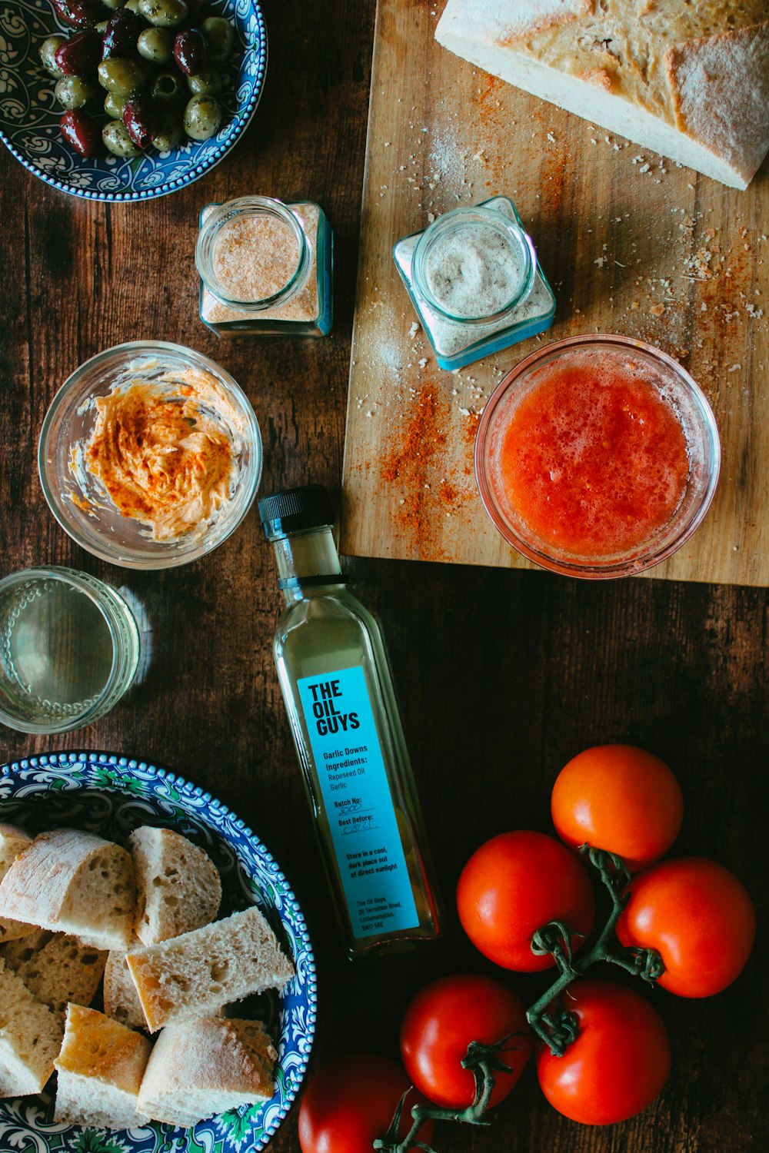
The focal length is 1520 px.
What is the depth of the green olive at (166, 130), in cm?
75.9
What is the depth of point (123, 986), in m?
0.739
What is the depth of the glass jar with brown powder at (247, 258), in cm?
73.2
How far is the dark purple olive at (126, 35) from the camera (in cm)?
74.7
